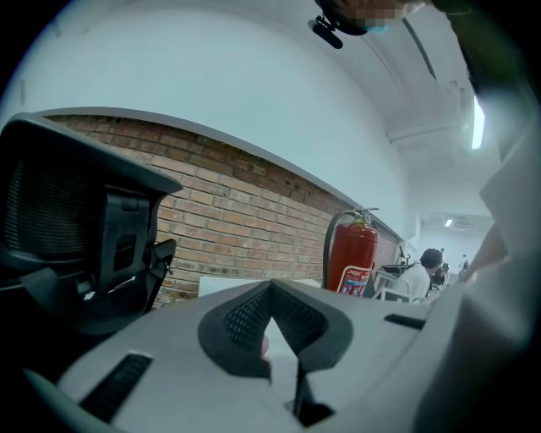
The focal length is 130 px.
Camera distance of the surface at 346,227 in centimetres? Leave out the unit. 32.1
Can you tell how far the red fire extinguisher at 354,254 is from the camera in centimetres? Leave out the unit. 28.5
From the camera, how far is the surface at 224,224 in centimetres? Leave out the unit. 63.6
Looking at this photo, is the surface at 330,156 farther from the camera than the surface at 325,262? Write 1 for yes and 0 for no. 1
Find the depth of the surface at 383,166. (in centimetres) Leave out the unit. 119.8
